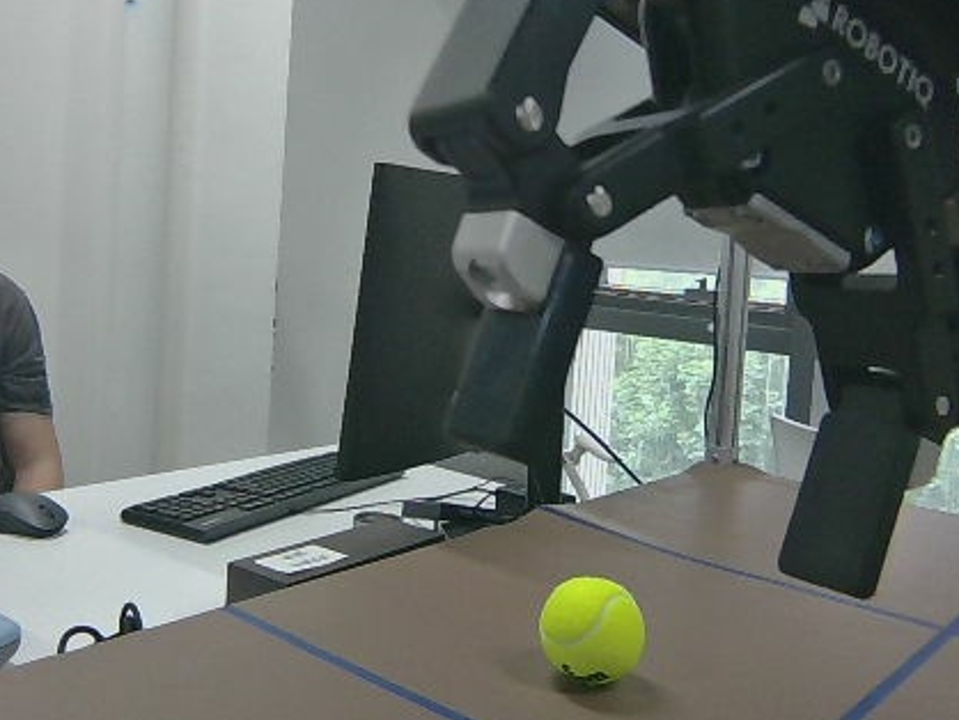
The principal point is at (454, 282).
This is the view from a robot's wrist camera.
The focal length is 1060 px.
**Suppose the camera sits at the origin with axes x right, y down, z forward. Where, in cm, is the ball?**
(8.9, 22.2, 67.1)

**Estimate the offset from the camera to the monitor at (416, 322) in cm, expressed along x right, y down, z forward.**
(-4.0, 4.2, 111.2)

